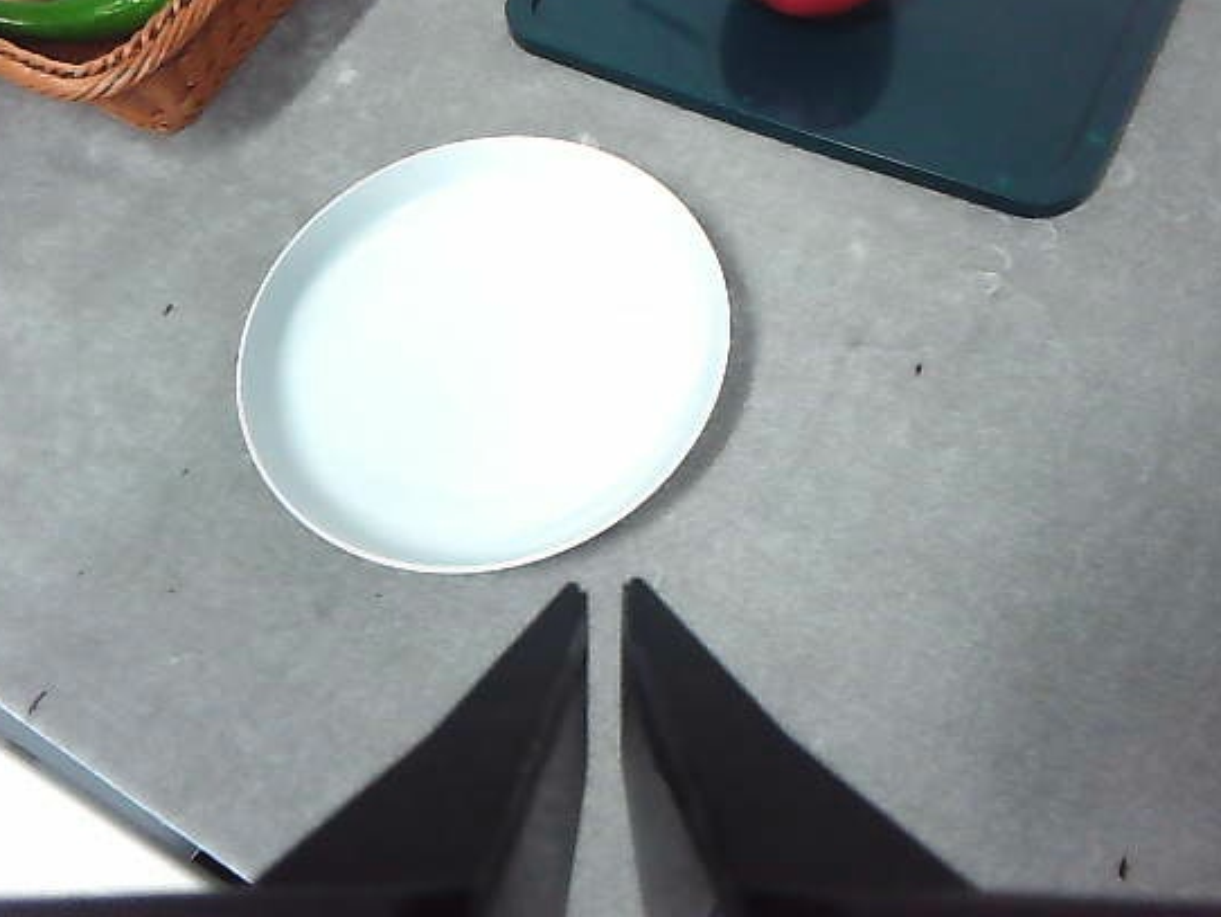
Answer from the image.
Question: If a spotlight crossed the photo starting at the right edge, would it light the tray @ column 983, row 84 after or before lighting the centre?
Answer: Before

Question: To put the green pepper @ column 118, row 5 at the image centre by turning the camera, should the camera turn left or right?
Answer: Left

